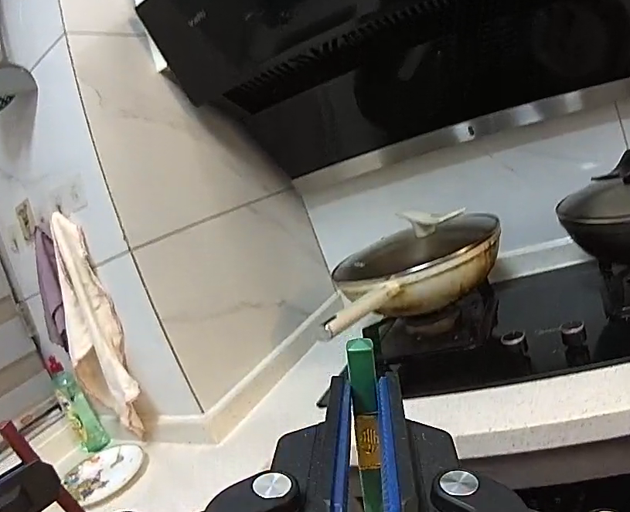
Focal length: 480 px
Prompt: The spot at (97, 410) vs the spot seen at (364, 373): is the first one farther from the camera? Return a boolean.
Response: true

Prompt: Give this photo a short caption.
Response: Gripper in a kitchen

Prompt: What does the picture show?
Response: A gripper holds a green object with a gold band in front of a kitchen counter, with lidded pans on a black stove under a range hood and cloths, a green bottle and a plate to the left.

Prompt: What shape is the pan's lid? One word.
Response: Round

Prompt: What's the 3D distance the spot seen at (364, 373) to the spot at (601, 160)?
Response: ~99.6 centimetres

Prompt: I want to know how far the spot at (427, 152) is from the camera.
Response: ~105.4 centimetres

